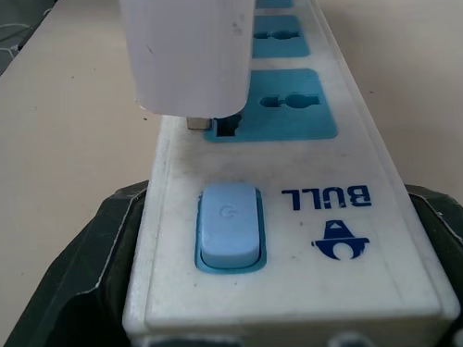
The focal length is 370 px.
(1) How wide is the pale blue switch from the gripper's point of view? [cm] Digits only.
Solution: 1.0
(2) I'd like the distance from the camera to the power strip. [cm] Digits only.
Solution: 7.5
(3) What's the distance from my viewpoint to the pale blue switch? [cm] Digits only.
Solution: 6.9
